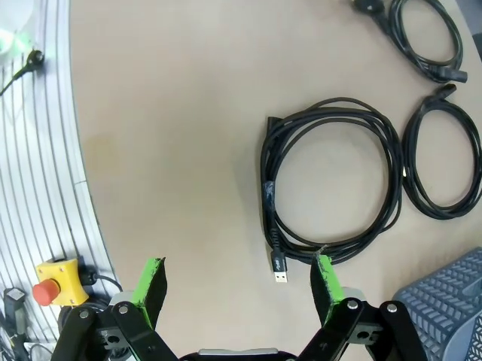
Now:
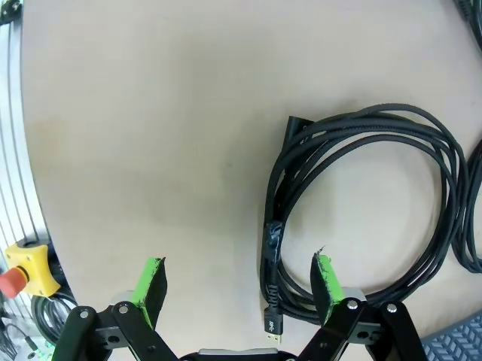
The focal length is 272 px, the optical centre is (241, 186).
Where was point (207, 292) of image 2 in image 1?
[227, 249]
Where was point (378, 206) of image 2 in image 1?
[338, 170]
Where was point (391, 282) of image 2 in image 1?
[363, 230]
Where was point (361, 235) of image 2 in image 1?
[331, 192]
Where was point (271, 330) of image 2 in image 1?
[278, 268]
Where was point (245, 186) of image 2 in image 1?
[246, 165]
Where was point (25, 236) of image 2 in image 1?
[53, 256]
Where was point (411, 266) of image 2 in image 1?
[378, 215]
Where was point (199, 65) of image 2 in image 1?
[208, 91]
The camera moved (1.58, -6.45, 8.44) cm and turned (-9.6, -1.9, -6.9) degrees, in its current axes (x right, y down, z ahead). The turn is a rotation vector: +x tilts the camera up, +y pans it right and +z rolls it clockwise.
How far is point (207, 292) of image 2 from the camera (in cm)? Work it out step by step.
Same point in image 1: (227, 249)
Lens distortion: too large to triangulate
Depth: about 19.7 cm
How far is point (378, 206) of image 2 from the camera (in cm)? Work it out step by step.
Same point in image 1: (338, 170)
Lens distortion: too large to triangulate
Depth: about 18.3 cm
